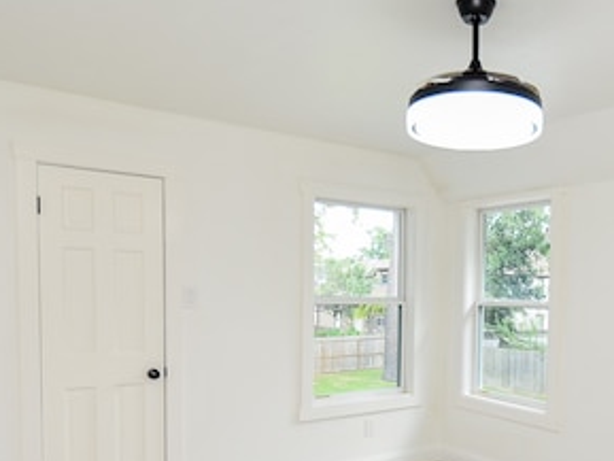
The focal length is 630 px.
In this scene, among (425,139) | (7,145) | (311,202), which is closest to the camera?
(425,139)

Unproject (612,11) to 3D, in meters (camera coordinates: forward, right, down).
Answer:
(2.21, 1.11, -0.80)

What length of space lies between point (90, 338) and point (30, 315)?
309mm

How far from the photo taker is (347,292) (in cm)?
459

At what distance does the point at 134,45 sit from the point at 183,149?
107 cm

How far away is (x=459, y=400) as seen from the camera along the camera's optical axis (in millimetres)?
4619

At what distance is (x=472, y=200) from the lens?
182 inches

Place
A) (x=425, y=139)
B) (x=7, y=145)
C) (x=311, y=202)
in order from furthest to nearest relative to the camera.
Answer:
(x=311, y=202), (x=7, y=145), (x=425, y=139)

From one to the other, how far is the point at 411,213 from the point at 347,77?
5.95 ft

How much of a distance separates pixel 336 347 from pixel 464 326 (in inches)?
38.9

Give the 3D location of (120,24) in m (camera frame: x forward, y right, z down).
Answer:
(2.83, -0.69, -0.79)

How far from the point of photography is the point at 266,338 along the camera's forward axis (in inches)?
165

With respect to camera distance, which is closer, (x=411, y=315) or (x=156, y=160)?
(x=156, y=160)

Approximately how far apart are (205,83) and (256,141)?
0.82m

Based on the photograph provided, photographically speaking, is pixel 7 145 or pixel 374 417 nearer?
pixel 7 145

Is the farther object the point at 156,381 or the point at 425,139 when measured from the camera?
the point at 156,381

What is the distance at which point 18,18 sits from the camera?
2873 millimetres

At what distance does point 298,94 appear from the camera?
3505 mm

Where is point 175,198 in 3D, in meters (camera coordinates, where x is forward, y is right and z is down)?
(3.99, -0.72, -0.16)

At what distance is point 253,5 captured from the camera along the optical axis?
2.53m

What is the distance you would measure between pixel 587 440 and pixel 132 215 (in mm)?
3030

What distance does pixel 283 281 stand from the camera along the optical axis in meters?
4.27

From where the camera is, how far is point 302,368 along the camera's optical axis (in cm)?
425
